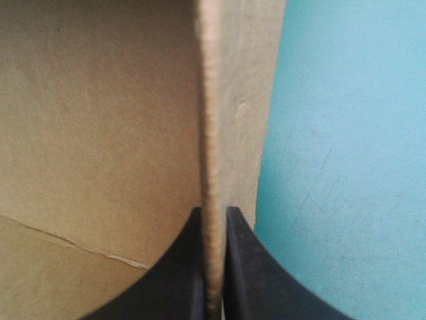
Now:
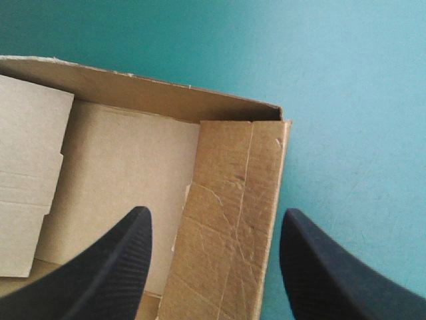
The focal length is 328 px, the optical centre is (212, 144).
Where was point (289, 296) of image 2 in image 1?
on the gripper
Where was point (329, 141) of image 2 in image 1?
[382, 168]
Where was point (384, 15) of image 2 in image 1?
out of view
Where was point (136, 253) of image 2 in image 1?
on the gripper
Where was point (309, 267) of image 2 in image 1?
on the gripper
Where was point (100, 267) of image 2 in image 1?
on the gripper
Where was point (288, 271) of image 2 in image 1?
on the gripper
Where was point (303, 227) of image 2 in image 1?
on the gripper
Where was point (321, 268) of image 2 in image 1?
on the gripper
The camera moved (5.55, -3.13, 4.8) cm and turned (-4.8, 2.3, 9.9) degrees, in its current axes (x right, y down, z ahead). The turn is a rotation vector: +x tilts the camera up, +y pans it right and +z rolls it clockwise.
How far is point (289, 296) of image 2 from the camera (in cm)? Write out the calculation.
In image 1: it moves with the camera, so can't triangulate
Depth ≈ 11.0 cm
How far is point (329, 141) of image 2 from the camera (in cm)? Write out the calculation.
In image 1: (382, 168)
Lens distortion: small
With the camera's turn undone = (382, 168) rotated by (4.8, -2.3, -9.9) degrees = (365, 113)
Shift in x = 365 − 329 = 36 px
Pixels from centre = 365 − 212 = 153 px
Depth = (focal length × move right − pixels from centre × move ahead) ÷ shift = (328 × 5.55 − 153 × 4.8) ÷ 36 = (1820.4 − 734.4) ÷ 36 = 1086 ÷ 36 = 30.2 cm
